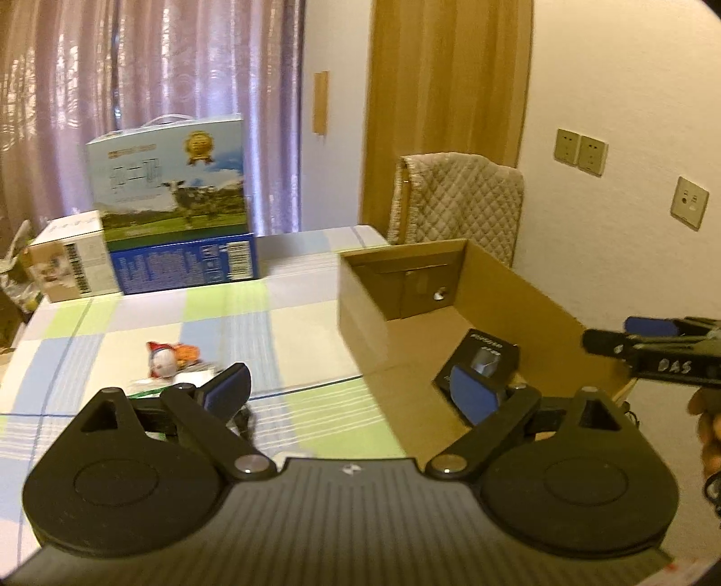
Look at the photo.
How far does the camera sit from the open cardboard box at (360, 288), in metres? The open cardboard box at (360, 288) sits about 0.376 metres away.
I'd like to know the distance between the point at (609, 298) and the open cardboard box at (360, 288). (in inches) I'd say 27.9 inches.
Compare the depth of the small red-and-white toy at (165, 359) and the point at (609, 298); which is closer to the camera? The small red-and-white toy at (165, 359) is closer.
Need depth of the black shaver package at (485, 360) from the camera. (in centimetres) 39.4 centimetres from the camera.
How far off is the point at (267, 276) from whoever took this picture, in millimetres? Around 626 millimetres.
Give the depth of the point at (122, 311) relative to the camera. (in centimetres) About 50.0 centimetres.
